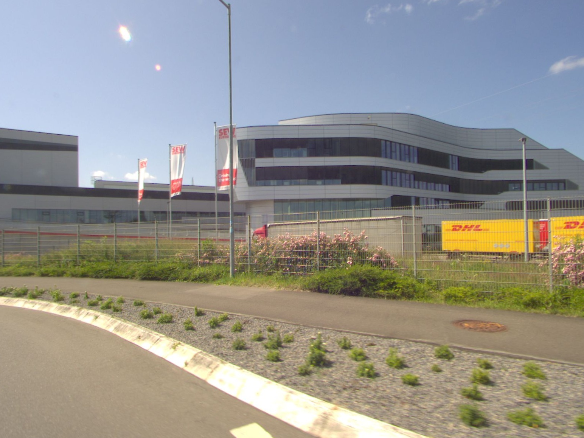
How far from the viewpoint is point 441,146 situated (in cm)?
6815

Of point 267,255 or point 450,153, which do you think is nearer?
point 267,255

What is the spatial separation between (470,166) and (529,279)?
73.7 m

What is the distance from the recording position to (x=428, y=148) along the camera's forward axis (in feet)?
214

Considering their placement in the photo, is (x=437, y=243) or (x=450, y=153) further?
(x=450, y=153)

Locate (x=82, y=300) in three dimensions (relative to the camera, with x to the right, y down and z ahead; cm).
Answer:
(-525, 196, 899)

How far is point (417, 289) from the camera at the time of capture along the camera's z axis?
324 inches

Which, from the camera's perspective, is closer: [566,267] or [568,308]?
[568,308]

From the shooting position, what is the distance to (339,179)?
2195 inches

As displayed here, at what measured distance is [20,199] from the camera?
6797 centimetres

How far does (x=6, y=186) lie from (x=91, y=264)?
70.4 m

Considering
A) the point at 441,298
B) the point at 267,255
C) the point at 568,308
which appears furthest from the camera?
the point at 267,255

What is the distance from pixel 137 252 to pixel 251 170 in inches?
1641

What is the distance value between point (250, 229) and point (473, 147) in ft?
253

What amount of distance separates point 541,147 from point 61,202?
9739cm

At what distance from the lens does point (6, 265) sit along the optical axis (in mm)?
16674

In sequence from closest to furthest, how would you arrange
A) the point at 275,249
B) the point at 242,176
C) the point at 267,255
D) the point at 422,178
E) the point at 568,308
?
the point at 568,308
the point at 275,249
the point at 267,255
the point at 242,176
the point at 422,178

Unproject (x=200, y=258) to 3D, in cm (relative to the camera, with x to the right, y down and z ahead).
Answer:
(-314, 131, 1250)

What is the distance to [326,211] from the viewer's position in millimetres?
9933

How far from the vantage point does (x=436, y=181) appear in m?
66.7

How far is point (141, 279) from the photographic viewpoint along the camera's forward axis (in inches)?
495

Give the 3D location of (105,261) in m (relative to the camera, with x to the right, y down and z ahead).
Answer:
(-7.35, 1.60, 14.19)

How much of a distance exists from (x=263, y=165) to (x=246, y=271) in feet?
147
